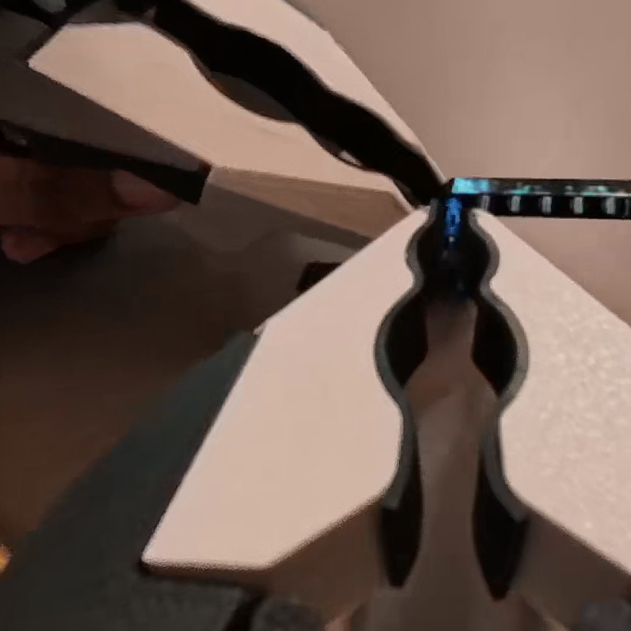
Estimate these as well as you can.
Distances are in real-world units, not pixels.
Please determine how far apart pixel [162, 91] and pixel [552, 359] are.
10.6 centimetres
Along the viewing direction, how far away is pixel [442, 134]?
Approximately 22.3 centimetres.
Distance of pixel [385, 519] from the lens?
7.1 centimetres, roughly.
